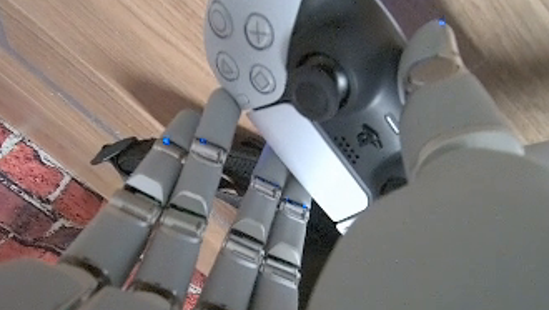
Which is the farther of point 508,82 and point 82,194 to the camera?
point 82,194

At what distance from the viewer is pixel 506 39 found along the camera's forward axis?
16.9cm

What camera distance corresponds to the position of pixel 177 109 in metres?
0.333

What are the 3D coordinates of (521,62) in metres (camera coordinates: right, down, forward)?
(0.106, -0.035, 0.171)

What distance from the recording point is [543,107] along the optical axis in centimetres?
17.8

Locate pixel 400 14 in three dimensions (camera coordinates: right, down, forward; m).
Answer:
(0.057, -0.057, 0.184)

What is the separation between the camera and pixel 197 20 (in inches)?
9.93

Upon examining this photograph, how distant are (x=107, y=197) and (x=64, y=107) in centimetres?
22.2

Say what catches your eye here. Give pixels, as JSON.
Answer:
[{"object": "game controller", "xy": [305, 47]}]

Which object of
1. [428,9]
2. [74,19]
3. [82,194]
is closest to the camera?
[428,9]

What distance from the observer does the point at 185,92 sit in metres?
0.309

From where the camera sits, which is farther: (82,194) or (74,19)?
(82,194)

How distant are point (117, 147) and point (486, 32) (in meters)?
0.238

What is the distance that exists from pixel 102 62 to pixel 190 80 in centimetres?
10.3

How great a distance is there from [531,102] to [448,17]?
0.175 feet

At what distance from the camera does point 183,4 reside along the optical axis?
24.9cm

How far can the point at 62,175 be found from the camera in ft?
2.141

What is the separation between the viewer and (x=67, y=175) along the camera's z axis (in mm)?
658
